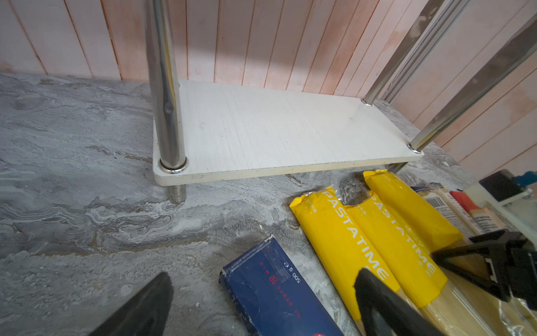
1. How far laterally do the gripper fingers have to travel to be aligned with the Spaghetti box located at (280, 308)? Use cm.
right by 1.8 centimeters
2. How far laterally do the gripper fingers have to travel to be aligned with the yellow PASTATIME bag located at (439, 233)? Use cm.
right by 28.1 centimeters
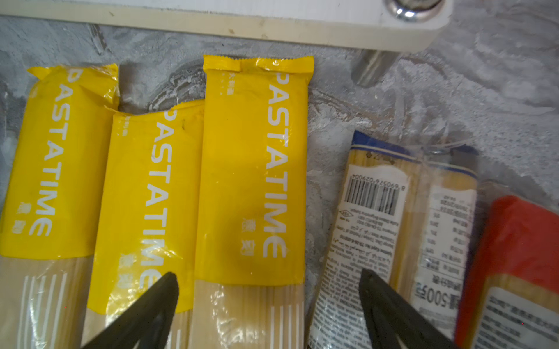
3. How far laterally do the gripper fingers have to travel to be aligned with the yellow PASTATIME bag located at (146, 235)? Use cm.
left by 8.4 centimeters
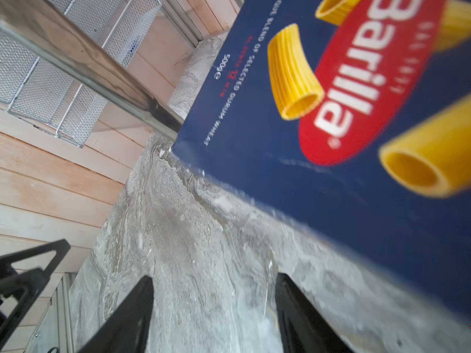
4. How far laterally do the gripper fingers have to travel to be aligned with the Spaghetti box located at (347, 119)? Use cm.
right by 5.3 centimeters
